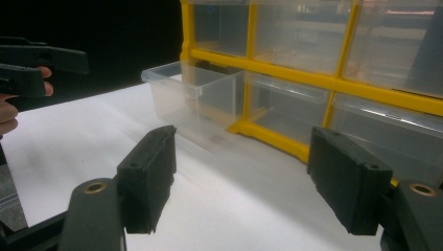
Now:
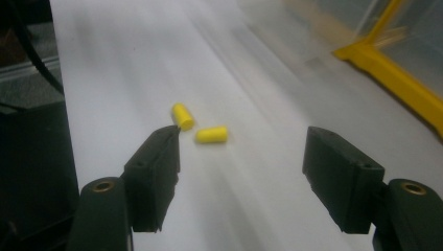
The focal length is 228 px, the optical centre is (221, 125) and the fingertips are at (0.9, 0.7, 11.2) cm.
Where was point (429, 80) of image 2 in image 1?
[284, 131]
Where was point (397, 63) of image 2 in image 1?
[265, 126]
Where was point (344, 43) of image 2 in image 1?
[229, 122]
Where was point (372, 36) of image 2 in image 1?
[245, 115]
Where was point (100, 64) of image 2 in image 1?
[54, 178]
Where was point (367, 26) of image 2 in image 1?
[238, 109]
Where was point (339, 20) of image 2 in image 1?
[221, 110]
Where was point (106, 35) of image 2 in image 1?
[55, 157]
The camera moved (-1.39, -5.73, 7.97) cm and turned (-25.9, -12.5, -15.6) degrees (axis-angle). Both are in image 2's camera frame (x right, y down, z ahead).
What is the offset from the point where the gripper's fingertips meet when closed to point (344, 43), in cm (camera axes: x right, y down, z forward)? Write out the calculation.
Match in image 1: (229, 122)
Lens distortion: small
Without the rotation = (229, 122) rotated by (25.9, 12.5, 15.6) degrees = (301, 20)
Shift in x = 301 - 344 = -43 px
Pixels from centre = 301 - 221 = 80 px
Depth = (focal length * move right - pixels from centre * move ahead) / shift = (228 * (-1.39) - 80 * 7.97) / (-43) = (-316.92 - 637.6) / (-43) = -954.52 / (-43) = 22.2 cm
Right of the camera: about 12.1 cm
Down from the camera: about -8.1 cm
From the fingertips = (right, down, depth) - fingertips = (12.1, -8.1, 22.2) - (0.9, 0.7, 11.2) = (11.2, -8.8, 11.0) cm
Would the fingertips close on that exact spot? no
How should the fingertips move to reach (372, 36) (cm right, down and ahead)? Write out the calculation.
Match in image 1: (245, 115)
Lens distortion: small
Without the rotation = (245, 115) rotated by (25.9, 12.5, 15.6) degrees = (322, 15)
Shift in x = 322 - 372 = -50 px
Pixels from centre = 322 - 221 = 101 px
Depth = (focal length * move right - pixels from centre * move ahead) / shift = (228 * (-1.39) - 101 * 7.97) / (-50) = (-316.92 - 804.97) / (-50) = -1121.89 / (-50) = 22.4 cm
Right of the camera: about 15.0 cm
Down from the camera: about -8.9 cm
From the fingertips = (right, down, depth) - fingertips = (15.0, -8.9, 22.4) - (0.9, 0.7, 11.2) = (14.1, -9.6, 11.2) cm
Would the fingertips close on that exact spot? no
